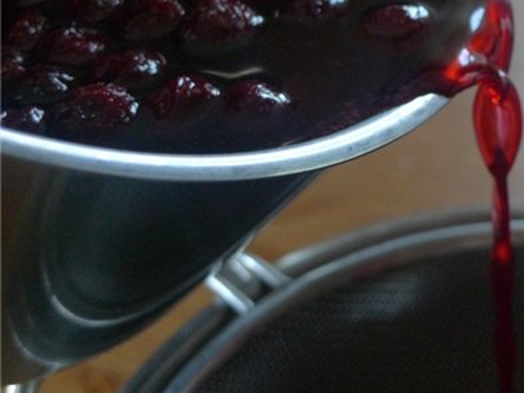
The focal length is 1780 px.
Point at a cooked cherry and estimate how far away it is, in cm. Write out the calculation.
Position in the image: (94, 111)
Opposite edges: (51, 121), (135, 100)
Apparent size = sqrt((135 - 51)^2 + (121 - 100)^2) = 87 px
Actual size ≈ 1.9 cm
Distance from the camera = focal length * actual size / apparent size = 1780 * 1.9 / 87 = 38.9 cm
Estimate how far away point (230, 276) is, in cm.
49.7
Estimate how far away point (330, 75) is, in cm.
40.9
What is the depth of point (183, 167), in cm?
34.5
